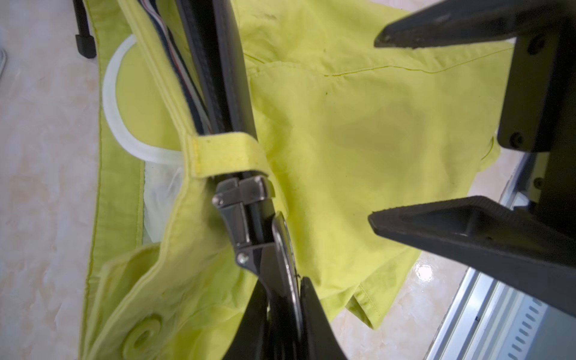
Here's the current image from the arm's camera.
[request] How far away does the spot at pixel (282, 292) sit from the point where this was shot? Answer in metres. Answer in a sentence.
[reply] The spot at pixel (282, 292) lies at roughly 0.070 metres from the camera.
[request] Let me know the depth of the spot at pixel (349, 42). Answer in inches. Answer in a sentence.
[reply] Relative to the camera, the spot at pixel (349, 42) sits at a depth of 8.8 inches.
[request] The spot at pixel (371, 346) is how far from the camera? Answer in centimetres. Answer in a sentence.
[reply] The estimated depth of the spot at pixel (371, 346) from the camera is 25.7 centimetres.
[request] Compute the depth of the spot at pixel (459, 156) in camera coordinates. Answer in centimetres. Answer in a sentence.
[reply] The spot at pixel (459, 156) is at a depth of 23.4 centimetres.
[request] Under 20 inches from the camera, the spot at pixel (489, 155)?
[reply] Yep
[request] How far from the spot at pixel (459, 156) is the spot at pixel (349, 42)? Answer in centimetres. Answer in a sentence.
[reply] A straight line from the spot at pixel (349, 42) to the spot at pixel (459, 156) would be 17.5 centimetres long.
